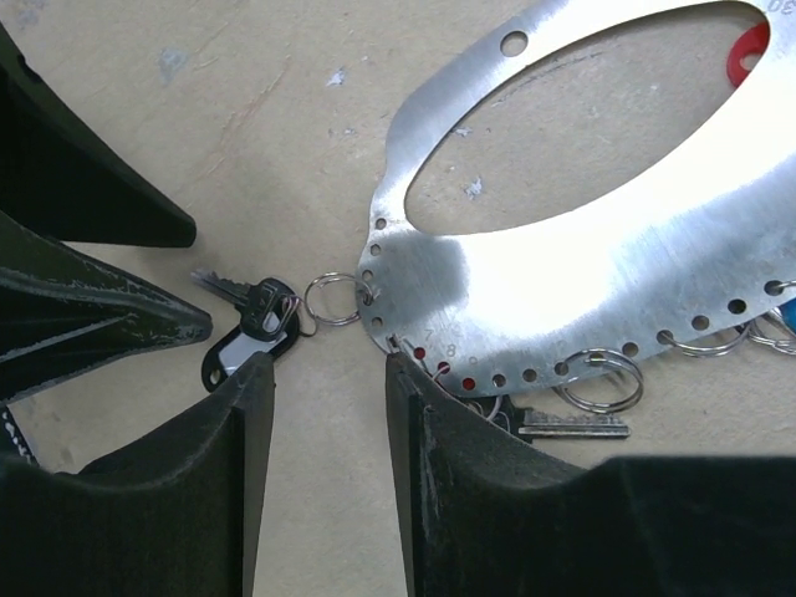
In a 180-degree rotated copy of this photo, is the gripper to the right of the silver key blade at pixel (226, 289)?
no

If the image were rotated by two quarter turns, would the silver key blade sit on the right or left?
right

